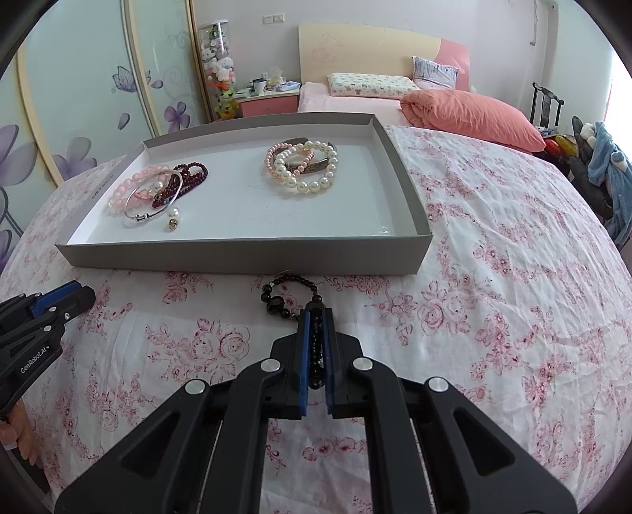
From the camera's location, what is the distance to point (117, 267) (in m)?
0.150

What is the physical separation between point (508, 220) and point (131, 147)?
156.6cm

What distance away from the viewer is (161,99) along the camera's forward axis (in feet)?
3.645

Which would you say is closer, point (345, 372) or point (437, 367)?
point (345, 372)

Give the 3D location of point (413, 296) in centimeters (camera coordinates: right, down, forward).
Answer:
(5.7, 2.3, 13.4)

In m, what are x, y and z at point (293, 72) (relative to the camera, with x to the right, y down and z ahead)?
(-0.186, -1.518, 1.592)

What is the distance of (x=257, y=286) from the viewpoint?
0.143 m

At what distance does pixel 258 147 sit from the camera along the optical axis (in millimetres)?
258

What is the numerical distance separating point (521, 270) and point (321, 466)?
0.188m

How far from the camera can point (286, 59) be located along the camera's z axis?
4.916 feet

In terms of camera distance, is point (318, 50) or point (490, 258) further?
point (318, 50)

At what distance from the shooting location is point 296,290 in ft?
0.460

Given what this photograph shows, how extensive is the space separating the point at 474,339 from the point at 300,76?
216.0 centimetres

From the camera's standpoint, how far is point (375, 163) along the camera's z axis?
0.224m

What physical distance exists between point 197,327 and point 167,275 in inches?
2.01

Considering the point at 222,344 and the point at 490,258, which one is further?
the point at 490,258

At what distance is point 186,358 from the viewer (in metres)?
0.113
